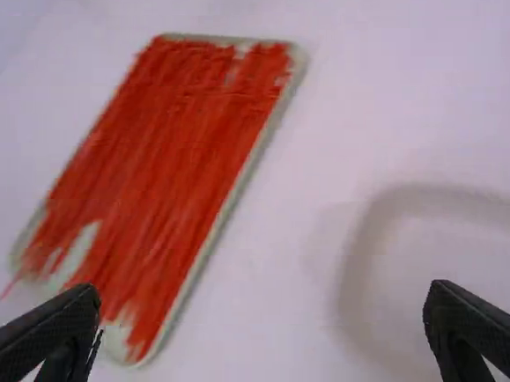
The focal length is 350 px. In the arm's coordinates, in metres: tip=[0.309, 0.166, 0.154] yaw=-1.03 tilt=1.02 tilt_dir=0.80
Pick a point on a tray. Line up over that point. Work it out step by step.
Tray: pixel (78, 239)
Where the gripper would land: (365, 343)
Offset right in the picture ~ -0.306 m
Offset up in the picture ~ 0.115 m
Picture right, in the arm's axes = (cos(yaw), sin(yaw)) = (cos(-1.03), sin(-1.03)) = (0.515, -0.857)
Picture up, in the arm's axes = (-sin(yaw), cos(yaw)) = (0.857, 0.515)
Move = offset right * picture right + offset up * picture up = -0.306 * (0.515, -0.857) + 0.115 * (0.857, 0.515) = (-0.059, 0.321) m
Target = tip + move = (0.309, 0.166) + (-0.059, 0.321) = (0.250, 0.487) m
Distance to move = sqrt((-0.059)**2 + 0.321**2) = 0.326 m
Lined up to begin with (within 0.02 m)? 0.326 >= 0.02, so no
